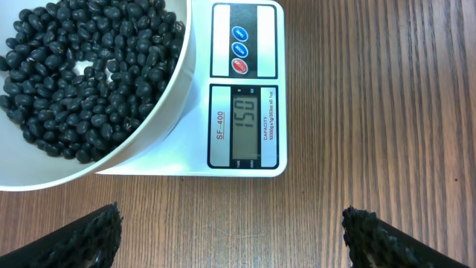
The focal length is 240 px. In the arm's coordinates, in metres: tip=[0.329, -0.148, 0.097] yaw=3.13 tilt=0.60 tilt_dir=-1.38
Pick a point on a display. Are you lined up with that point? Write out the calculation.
Display: at (245, 103)
Where the gripper would land if it went straight down: (254, 192)
Gap right in the picture ≈ -0.006 m
Gap up in the picture ≈ 0.073 m
Picture right, in the arm's axes = (cos(yaw), sin(yaw)) = (cos(3.13), sin(3.13)) = (-1.000, 0.012)
Picture up, in the arm's axes = (-sin(yaw), cos(yaw)) = (-0.012, -1.000)
Move = gap right × picture right + gap up × picture up = -0.006 × (-1.000, 0.012) + 0.073 × (-0.012, -1.000) = (0.005, -0.073) m
New position = tip + move = (0.329, -0.148) + (0.005, -0.073) = (0.334, -0.221) m
Length of the move = √(0.005² + (-0.073)²) = 0.073 m
Lined up (within 0.02 m)? 0.073 ≥ 0.02, so no
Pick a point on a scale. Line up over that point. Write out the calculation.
Scale: at (225, 141)
Where the gripper would land if it went straight down: (254, 192)
Gap right in the picture ≈ -0.021 m
Gap up in the picture ≈ 0.041 m
Picture right, in the arm's axes = (cos(yaw), sin(yaw)) = (cos(3.13), sin(3.13)) = (-1.000, 0.012)
Picture up, in the arm's axes = (-sin(yaw), cos(yaw)) = (-0.012, -1.000)
Move = gap right × picture right + gap up × picture up = -0.021 × (-1.000, 0.012) + 0.041 × (-0.012, -1.000) = (0.021, -0.041) m
New position = tip + move = (0.329, -0.148) + (0.021, -0.041) = (0.350, -0.189) m
Length of the move = √(0.021² + (-0.041)²) = 0.046 m
Lined up already (within 0.02 m)? 0.046 ≥ 0.02, so no
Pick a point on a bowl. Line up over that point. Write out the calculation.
Bowl: at (32, 171)
Where the gripper would land if it went straight down: (254, 192)
Gap right in the picture ≈ -0.123 m
Gap up in the picture ≈ 0.017 m
Picture right, in the arm's axes = (cos(yaw), sin(yaw)) = (cos(3.13), sin(3.13)) = (-1.000, 0.012)
Picture up, in the arm's axes = (-sin(yaw), cos(yaw)) = (-0.012, -1.000)
Move = gap right × picture right + gap up × picture up = -0.123 × (-1.000, 0.012) + 0.017 × (-0.012, -1.000) = (0.123, -0.018) m
New position = tip + move = (0.329, -0.148) + (0.123, -0.018) = (0.452, -0.166) m
Length of the move = √(0.123² + (-0.018)²) = 0.124 m
Lined up already (within 0.02 m)? 0.124 ≥ 0.02, so no
